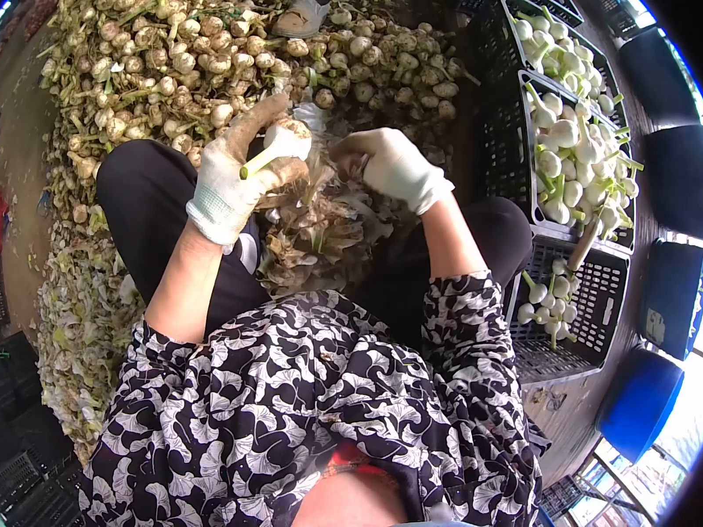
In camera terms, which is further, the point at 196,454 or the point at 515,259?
the point at 515,259

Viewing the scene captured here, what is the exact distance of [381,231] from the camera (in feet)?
1.999

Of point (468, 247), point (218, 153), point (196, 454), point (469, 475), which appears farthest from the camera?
point (468, 247)

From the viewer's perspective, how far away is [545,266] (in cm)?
58.5

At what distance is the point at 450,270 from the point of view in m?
0.282

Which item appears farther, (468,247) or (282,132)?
(468,247)

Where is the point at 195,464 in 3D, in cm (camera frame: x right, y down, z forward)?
(-9.5, 12.9, 11.5)

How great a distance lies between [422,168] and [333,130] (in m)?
0.415

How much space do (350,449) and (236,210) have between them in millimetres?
205

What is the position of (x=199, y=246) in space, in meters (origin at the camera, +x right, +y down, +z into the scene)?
(-0.134, -0.017, 0.214)

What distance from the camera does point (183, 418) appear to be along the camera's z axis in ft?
0.466

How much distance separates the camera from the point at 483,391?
0.221m

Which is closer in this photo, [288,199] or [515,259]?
[515,259]

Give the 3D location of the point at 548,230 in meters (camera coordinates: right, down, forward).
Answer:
(0.330, -0.057, 0.361)

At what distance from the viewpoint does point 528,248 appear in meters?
0.319

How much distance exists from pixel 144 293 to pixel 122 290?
1.339 feet

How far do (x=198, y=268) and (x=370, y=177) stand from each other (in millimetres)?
200

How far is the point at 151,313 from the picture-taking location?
22.4cm

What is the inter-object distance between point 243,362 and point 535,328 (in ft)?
2.364

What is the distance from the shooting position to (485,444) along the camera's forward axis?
167 millimetres

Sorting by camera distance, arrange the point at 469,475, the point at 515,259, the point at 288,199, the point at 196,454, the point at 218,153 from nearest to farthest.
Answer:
the point at 196,454, the point at 469,475, the point at 218,153, the point at 515,259, the point at 288,199

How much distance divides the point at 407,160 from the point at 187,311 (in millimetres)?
274

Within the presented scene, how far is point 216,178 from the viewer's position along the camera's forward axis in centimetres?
19.6
